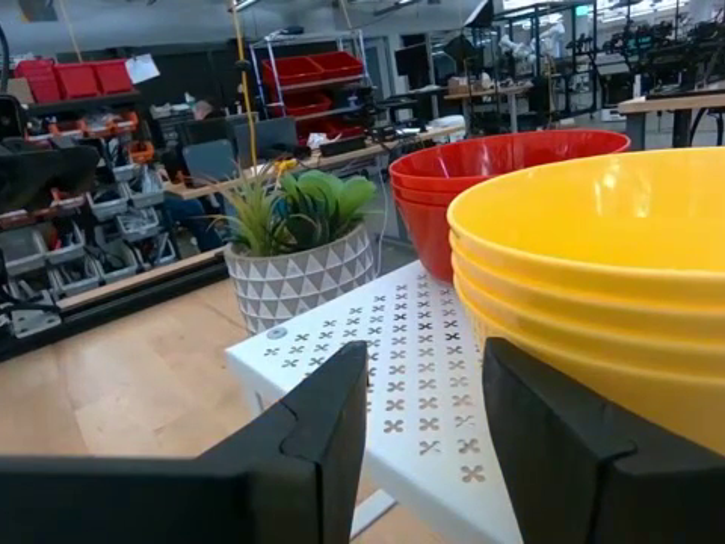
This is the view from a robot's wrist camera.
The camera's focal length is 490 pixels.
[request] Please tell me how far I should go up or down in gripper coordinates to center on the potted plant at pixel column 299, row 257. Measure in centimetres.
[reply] down 6.9
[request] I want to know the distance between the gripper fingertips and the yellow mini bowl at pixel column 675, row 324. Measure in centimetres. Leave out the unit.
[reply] 5.0
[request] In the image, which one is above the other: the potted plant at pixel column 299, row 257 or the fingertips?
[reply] the potted plant at pixel column 299, row 257
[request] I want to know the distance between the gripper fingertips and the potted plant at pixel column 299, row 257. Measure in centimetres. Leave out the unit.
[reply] 29.1
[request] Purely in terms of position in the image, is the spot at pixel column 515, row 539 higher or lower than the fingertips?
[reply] lower
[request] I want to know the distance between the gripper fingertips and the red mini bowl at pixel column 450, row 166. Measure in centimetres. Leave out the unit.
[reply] 20.4
